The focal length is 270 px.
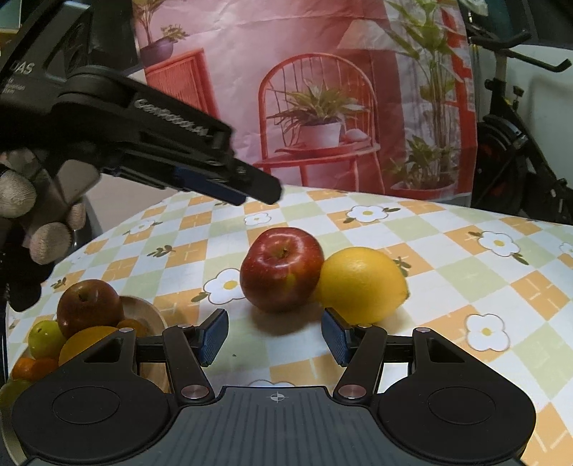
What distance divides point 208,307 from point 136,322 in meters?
0.066

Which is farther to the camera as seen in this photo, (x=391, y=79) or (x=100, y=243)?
(x=391, y=79)

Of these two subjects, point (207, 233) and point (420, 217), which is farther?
point (207, 233)

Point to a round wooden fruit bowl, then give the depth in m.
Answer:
(147,312), 0.204 m

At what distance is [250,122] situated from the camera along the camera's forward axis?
2.539ft

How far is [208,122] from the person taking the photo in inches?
4.02

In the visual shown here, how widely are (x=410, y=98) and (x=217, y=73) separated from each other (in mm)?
665

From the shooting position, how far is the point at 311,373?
0.157m

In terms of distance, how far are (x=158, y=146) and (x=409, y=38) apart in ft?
3.361

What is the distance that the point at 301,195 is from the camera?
43.1 centimetres

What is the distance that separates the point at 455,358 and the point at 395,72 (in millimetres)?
980

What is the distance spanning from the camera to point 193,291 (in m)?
0.258

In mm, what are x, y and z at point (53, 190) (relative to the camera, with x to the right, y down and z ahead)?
(-115, -31, 101)

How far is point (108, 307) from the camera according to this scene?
185mm

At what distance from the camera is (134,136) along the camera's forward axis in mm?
94

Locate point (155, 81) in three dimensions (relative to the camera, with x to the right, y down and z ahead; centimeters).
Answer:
(-37.5, -53.5, 66.1)

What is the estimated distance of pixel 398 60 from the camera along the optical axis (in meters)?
0.678

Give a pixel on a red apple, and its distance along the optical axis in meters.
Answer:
(281,269), 0.181 meters

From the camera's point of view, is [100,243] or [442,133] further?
[442,133]

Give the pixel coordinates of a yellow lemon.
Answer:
(362, 283)
